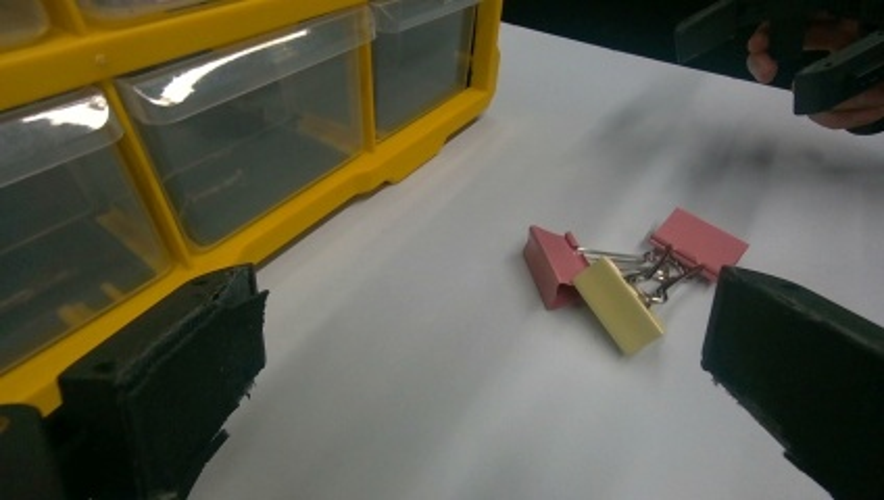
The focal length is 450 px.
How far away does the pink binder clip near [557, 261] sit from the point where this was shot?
Roughly 22.3 cm.
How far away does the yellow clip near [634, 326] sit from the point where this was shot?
Roughly 19.6 cm.
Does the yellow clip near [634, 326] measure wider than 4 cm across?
Nope.
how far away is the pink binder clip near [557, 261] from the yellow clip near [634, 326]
Roughly 4.7 cm.
